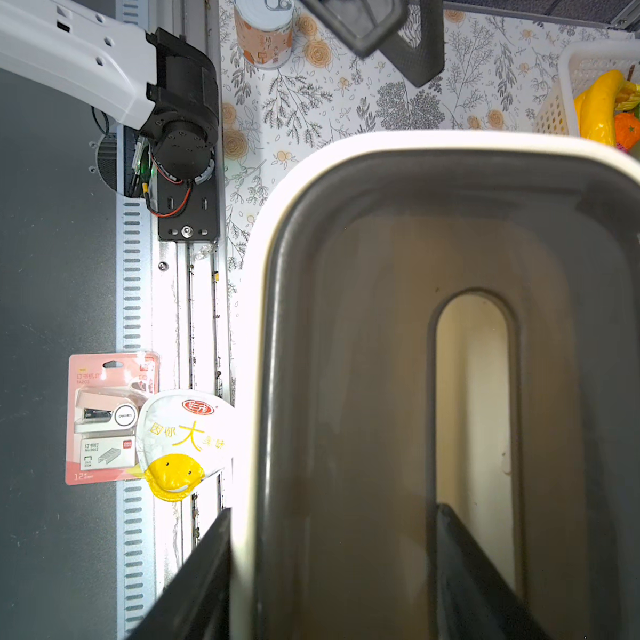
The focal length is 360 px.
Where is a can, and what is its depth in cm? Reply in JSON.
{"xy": [257, 34], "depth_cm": 44.7}
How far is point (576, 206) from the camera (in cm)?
8.5
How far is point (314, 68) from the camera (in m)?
0.516
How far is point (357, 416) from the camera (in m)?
0.089
